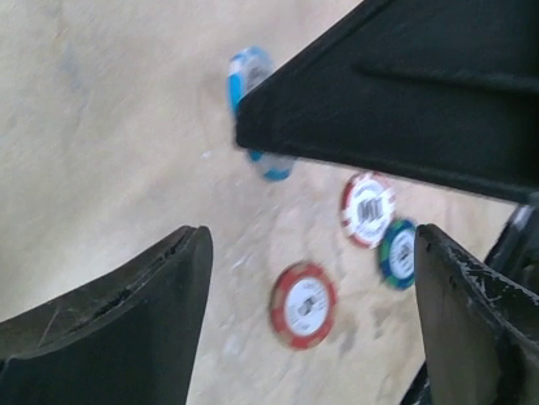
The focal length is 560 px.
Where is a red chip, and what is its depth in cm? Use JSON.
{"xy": [302, 297], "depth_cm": 26.2}
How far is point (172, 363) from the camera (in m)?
0.110
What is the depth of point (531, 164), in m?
0.114
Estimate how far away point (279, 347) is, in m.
0.251
